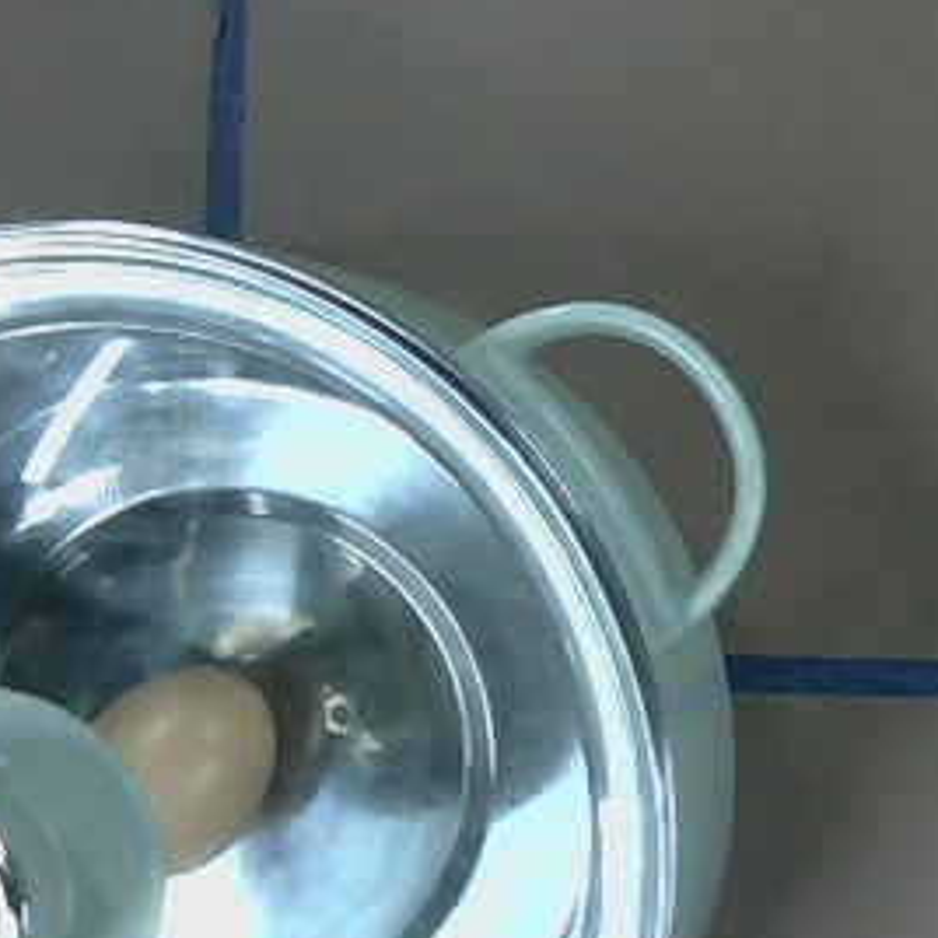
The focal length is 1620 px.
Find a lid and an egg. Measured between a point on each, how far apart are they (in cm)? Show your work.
Lid: at (61, 467), depth ≈ 38.7 cm
Egg: at (194, 729), depth ≈ 37.3 cm
Offset across the image ≈ 7.0 cm
Depth offset = 38.7 - 37.3 = 1.4 cm
Straight-line distance = √(offset across the image² + depth offset²) = √(7.0² + 1.4²) = 7.1 cm
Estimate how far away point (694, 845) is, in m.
0.327
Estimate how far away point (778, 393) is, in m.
0.428
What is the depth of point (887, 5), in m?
0.427
